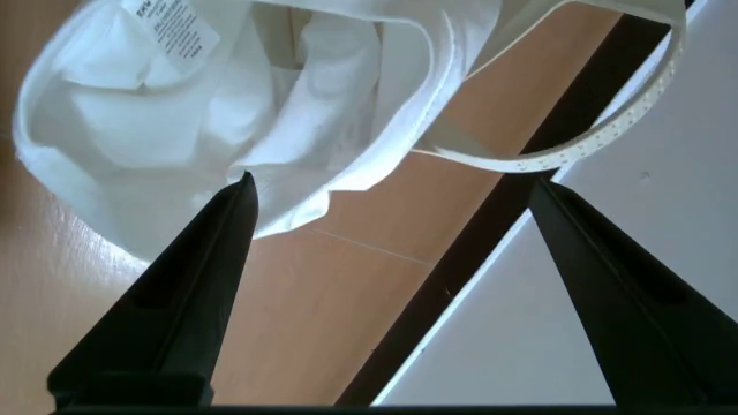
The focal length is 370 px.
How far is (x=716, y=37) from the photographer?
477mm

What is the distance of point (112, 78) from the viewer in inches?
6.78

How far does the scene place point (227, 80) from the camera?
0.187m

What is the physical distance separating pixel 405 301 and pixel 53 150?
2.330 ft

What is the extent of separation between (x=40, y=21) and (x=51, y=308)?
17.57 inches

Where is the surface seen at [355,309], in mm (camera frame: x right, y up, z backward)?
(-23, -213, -788)

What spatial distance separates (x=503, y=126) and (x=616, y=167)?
180mm

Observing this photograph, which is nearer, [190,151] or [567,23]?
[190,151]

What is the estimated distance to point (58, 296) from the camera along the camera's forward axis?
0.601 metres

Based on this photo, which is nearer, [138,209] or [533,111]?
[138,209]

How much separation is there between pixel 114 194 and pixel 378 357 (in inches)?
29.76

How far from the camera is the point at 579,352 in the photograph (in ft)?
1.660

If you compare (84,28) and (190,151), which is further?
(190,151)

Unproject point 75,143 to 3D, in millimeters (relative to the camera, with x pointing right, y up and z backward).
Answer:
(-149, 33, -190)

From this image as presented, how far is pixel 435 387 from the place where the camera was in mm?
715

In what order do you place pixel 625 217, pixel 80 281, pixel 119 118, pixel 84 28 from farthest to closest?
pixel 80 281 → pixel 625 217 → pixel 119 118 → pixel 84 28

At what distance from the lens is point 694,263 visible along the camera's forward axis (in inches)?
16.81

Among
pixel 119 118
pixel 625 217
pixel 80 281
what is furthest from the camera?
pixel 80 281

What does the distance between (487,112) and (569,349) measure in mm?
376

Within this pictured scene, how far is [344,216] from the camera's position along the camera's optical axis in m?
0.658

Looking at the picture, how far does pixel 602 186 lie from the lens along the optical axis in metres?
0.549

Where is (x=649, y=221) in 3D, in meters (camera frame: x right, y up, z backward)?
(0.367, -0.018, -0.481)

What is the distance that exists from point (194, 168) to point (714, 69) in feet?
2.024
